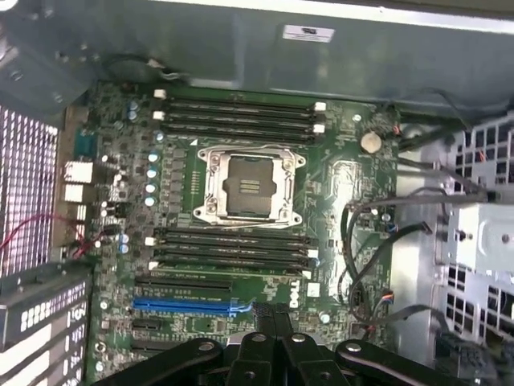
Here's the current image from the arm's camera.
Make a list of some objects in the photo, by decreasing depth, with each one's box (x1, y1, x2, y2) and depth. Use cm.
- black cable: [398, 125, 462, 153], 32.4 cm
- green computer motherboard: [75, 83, 398, 384], 30.1 cm
- black cable: [338, 206, 371, 313], 29.8 cm
- red wire: [73, 232, 104, 258], 29.5 cm
- black cable: [398, 157, 487, 196], 29.4 cm
- black cable: [366, 304, 450, 332], 29.3 cm
- black cable: [349, 222, 432, 324], 29.2 cm
- red wire: [0, 214, 84, 251], 28.2 cm
- black cable: [102, 54, 183, 81], 28.0 cm
- black cable: [383, 87, 473, 131], 27.8 cm

